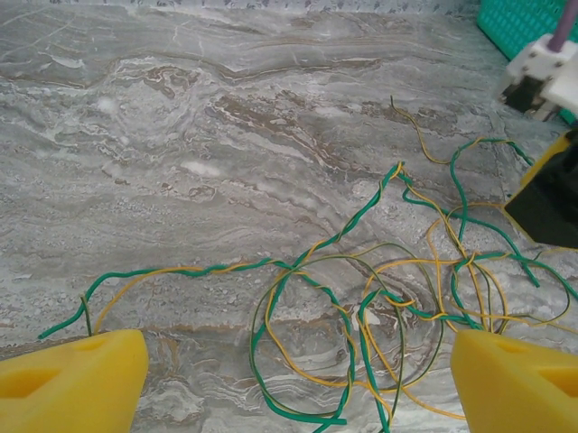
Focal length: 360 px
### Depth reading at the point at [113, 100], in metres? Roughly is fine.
0.32

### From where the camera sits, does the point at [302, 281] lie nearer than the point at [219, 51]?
yes

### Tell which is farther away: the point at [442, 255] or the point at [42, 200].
point at [442, 255]

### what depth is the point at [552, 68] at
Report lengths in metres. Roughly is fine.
0.20

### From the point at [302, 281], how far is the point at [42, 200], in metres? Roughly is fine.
0.20

